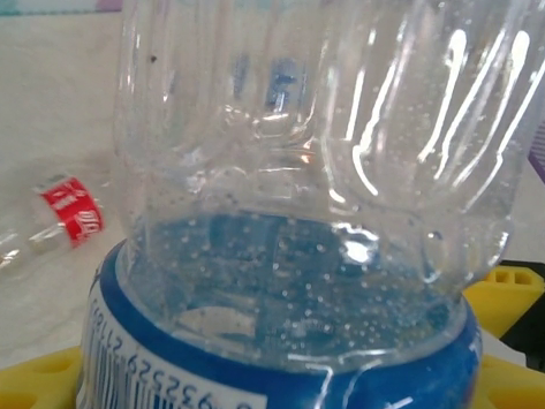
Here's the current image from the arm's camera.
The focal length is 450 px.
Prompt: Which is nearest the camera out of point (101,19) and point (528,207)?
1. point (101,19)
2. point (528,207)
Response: 1

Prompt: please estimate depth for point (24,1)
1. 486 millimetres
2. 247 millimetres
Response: 1

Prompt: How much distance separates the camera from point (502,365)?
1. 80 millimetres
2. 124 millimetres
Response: 1

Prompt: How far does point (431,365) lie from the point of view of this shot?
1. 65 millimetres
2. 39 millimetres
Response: 1

